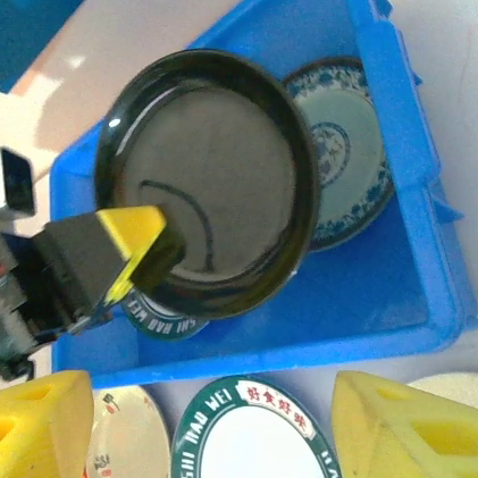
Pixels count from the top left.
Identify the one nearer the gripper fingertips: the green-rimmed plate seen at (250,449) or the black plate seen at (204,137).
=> The black plate
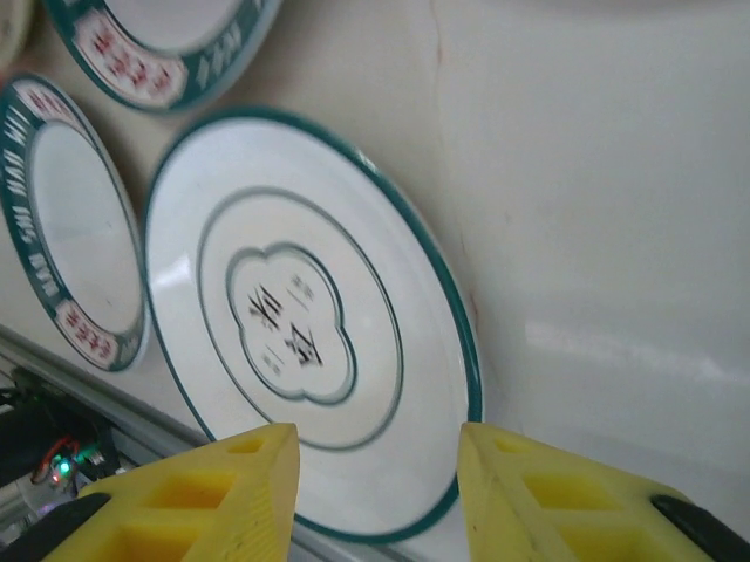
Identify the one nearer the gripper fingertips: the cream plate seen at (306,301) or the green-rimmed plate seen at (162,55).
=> The cream plate
